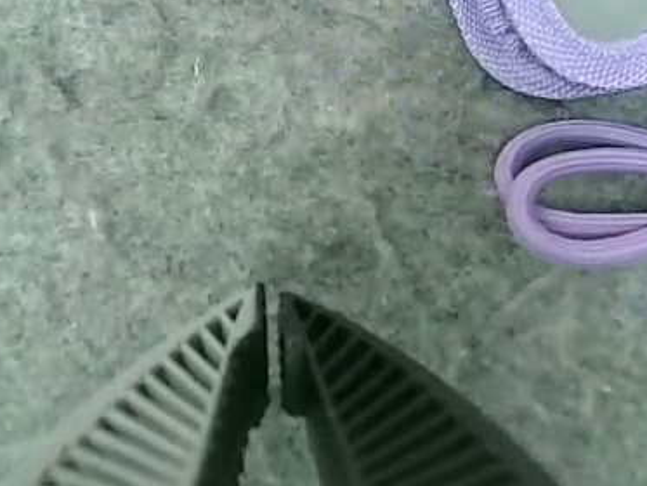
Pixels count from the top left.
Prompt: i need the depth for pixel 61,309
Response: 16.2 cm

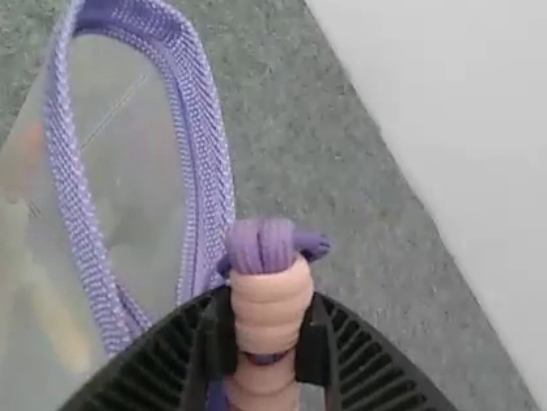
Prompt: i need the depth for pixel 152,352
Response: 10.6 cm

